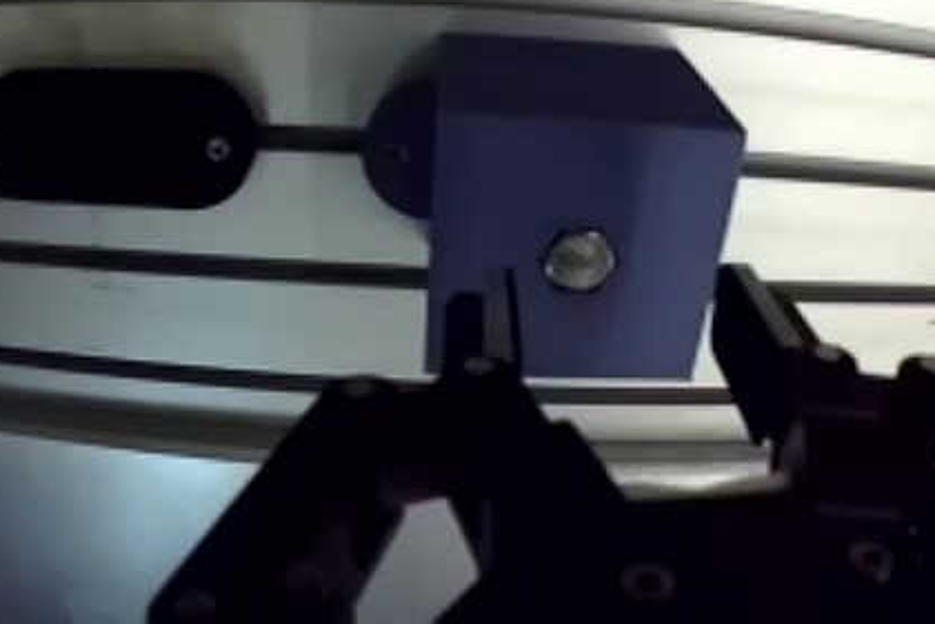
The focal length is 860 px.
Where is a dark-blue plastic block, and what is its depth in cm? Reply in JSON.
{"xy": [576, 167], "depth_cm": 20.0}
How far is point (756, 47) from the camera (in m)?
0.258
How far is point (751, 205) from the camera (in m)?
0.285
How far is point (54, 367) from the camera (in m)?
0.315
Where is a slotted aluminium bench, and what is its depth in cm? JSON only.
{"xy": [907, 56], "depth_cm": 25.9}
